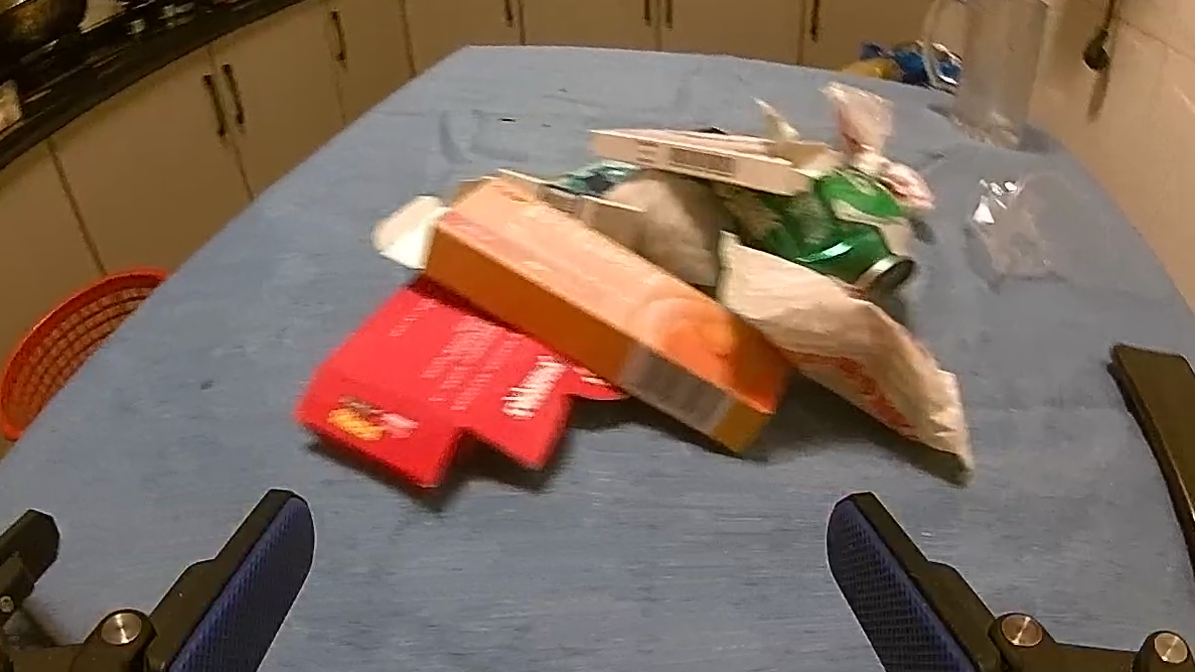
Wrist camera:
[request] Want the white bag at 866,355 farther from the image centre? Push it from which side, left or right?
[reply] left
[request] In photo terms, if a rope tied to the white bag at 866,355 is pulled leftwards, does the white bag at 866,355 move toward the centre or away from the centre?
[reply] toward the centre
